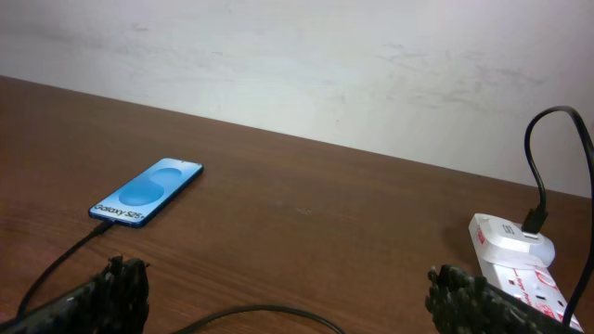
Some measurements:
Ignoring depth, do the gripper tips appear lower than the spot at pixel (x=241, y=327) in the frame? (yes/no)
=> no
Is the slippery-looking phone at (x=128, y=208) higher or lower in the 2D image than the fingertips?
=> higher
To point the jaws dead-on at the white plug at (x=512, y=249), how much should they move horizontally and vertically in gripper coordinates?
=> right: 9.1 inches, then down: 5.5 inches
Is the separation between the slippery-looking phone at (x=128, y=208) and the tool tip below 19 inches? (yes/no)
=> yes
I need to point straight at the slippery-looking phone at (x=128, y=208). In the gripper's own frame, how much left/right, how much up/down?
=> left: 8.2 inches, then down: 5.2 inches
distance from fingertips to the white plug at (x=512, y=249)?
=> approx. 12.8 inches
